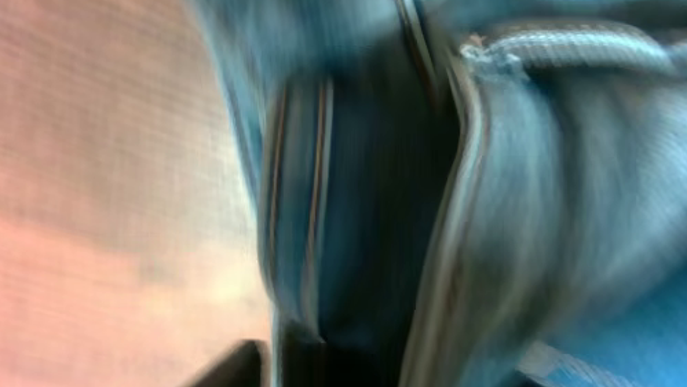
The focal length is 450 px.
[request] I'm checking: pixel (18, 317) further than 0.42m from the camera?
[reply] no
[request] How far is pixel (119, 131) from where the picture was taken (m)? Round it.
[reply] approx. 0.13m
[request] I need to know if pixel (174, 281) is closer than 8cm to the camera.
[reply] no
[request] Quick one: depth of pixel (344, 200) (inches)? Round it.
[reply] approx. 5in
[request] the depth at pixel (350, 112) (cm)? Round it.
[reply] approx. 12cm
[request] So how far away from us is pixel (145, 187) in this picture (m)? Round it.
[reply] approx. 0.14m
